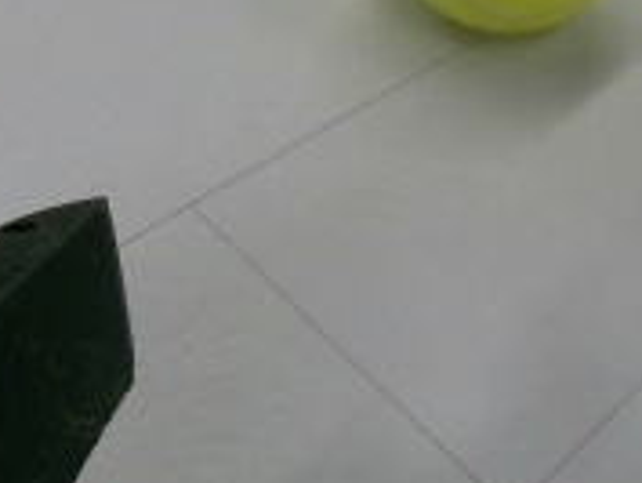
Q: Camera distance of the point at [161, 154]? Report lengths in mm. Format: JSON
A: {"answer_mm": 183}
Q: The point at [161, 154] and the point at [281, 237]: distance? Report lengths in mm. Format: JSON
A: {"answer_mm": 37}
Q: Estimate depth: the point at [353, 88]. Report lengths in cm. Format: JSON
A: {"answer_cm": 19.7}
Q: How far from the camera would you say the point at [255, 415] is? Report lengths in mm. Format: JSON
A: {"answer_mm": 140}
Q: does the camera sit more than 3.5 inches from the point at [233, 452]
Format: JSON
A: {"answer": true}
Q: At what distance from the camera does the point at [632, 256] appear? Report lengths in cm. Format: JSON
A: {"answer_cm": 16.3}
